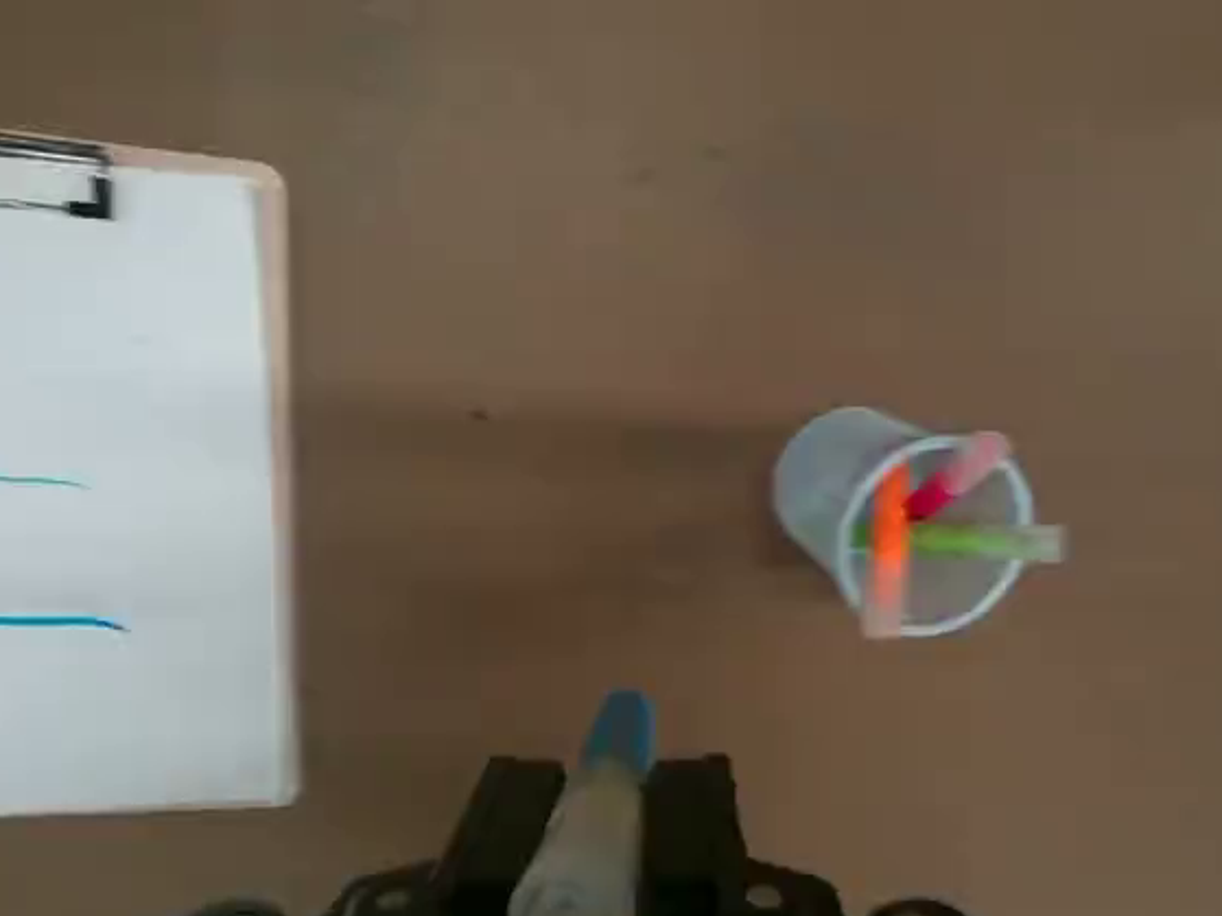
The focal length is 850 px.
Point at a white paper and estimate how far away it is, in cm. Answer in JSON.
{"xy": [110, 438], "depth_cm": 36.4}
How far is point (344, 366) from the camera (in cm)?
37.8
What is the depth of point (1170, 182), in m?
0.431
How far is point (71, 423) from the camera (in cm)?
35.9
